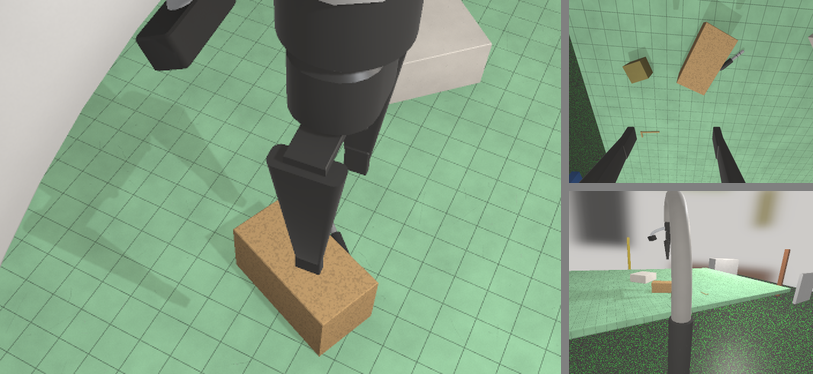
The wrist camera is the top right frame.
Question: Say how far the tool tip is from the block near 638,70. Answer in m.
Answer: Distance is 0.182 meters.

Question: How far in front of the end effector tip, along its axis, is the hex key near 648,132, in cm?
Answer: 19.6 centimeters more.

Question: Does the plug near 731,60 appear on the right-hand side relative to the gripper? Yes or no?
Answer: yes

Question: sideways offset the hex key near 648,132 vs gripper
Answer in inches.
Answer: From here, 4.2 inches left.

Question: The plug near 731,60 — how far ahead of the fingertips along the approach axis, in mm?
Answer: Approx. 185 millimeters.

